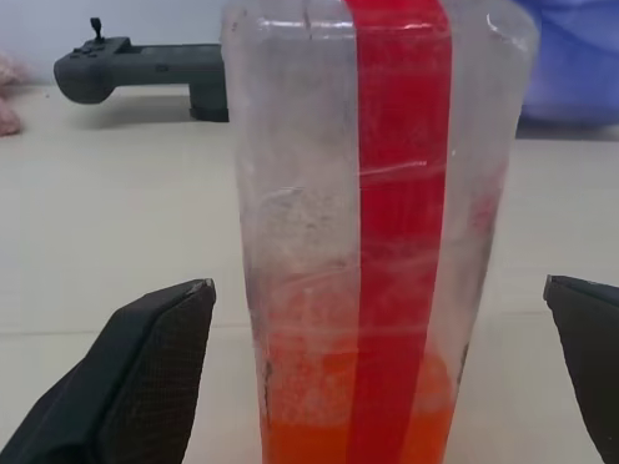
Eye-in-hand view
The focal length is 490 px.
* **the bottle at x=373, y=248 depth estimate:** 8.1 centimeters.
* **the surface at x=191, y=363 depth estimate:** 8.8 centimeters.
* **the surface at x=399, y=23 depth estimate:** 7.1 centimeters.
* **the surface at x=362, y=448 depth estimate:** 9.7 centimeters.
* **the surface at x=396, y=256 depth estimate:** 8.0 centimeters.
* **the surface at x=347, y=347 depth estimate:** 8.8 centimeters.
